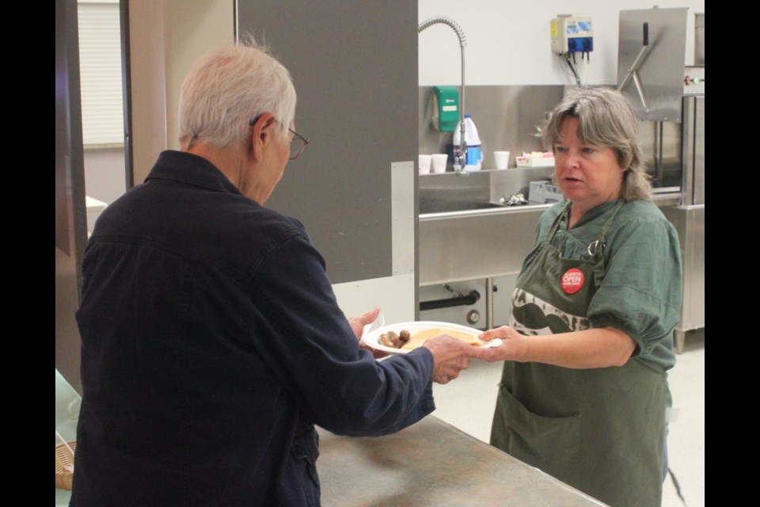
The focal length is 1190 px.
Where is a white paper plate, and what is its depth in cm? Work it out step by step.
Position in the image: (419, 327)
Edges: (362, 337), (498, 338)
Span in pixels = √((498 - 362)² + (338 - 337)²) = 136 px
Actual span ≈ 27.5 cm
Distance = focal length × actual span / span in pixels = 1190 × 27.5 / 136 = 240.6 cm
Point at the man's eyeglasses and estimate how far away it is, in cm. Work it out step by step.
Position in the image: (294, 141)
Edges: (253, 118), (303, 148)
Span in pixels = √((303 - 253)² + (148 - 118)²) = 58 px
Actual span ≈ 11.3 cm
Distance = focal length × actual span / span in pixels = 1190 × 11.3 / 58 = 231.8 cm
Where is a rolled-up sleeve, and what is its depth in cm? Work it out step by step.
Position in the image: (640, 283)
Edges: (634, 355), (650, 217)
Span in pixels = √((650 - 634)² + (355 - 217)²) = 139 px
Actual span ≈ 26.2 cm
Distance = focal length × actual span / span in pixels = 1190 × 26.2 / 139 = 224.3 cm
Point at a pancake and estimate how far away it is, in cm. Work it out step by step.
Position in the image: (435, 333)
Edges: (401, 345), (476, 337)
Span in pixels = √((476 - 401)² + (345 - 337)²) = 75 px
Actual span ≈ 15.0 cm
Distance = focal length × actual span / span in pixels = 1190 × 15.0 / 75 = 238.0 cm
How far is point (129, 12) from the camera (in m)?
2.63
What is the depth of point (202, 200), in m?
1.78
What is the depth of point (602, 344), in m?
2.24
